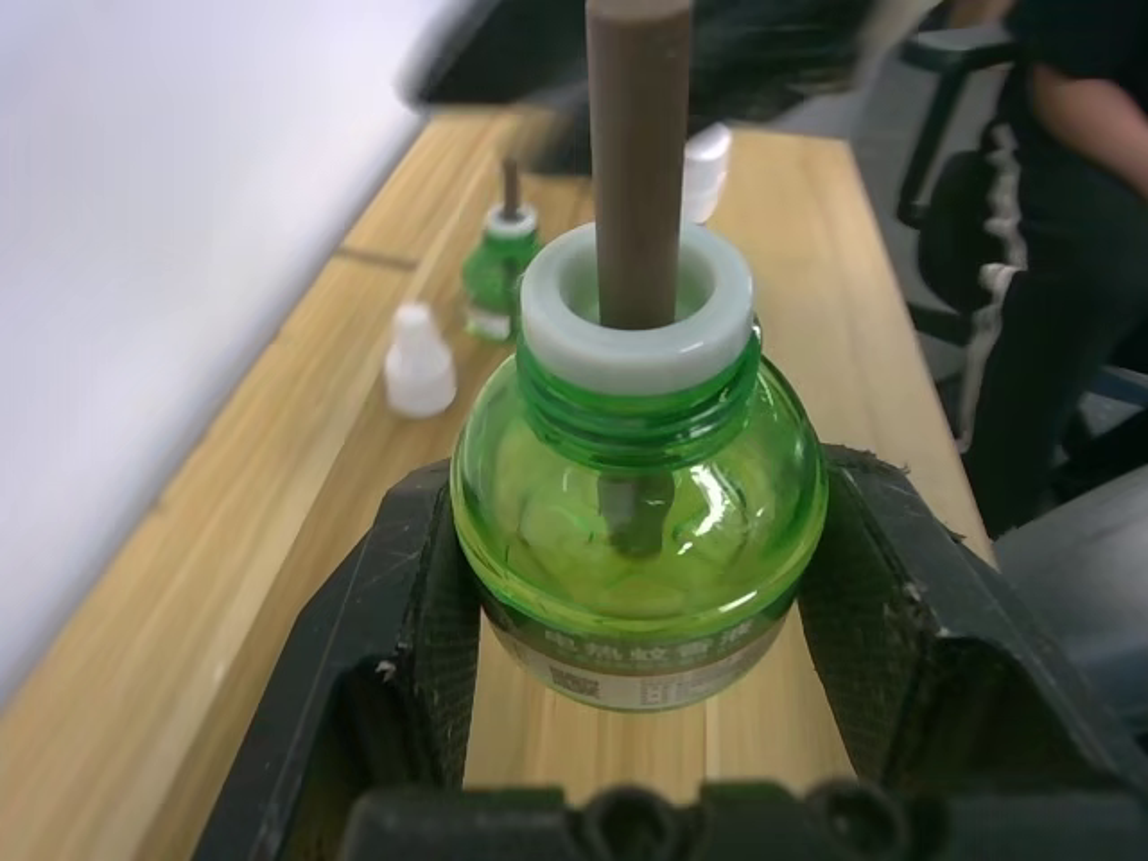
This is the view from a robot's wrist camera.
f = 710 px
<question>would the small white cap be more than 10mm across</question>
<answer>Yes</answer>
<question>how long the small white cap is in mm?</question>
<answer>44mm end to end.</answer>
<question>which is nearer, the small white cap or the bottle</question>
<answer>The nearer one is the bottle.</answer>
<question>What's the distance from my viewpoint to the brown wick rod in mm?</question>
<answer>About 59mm from the camera.</answer>
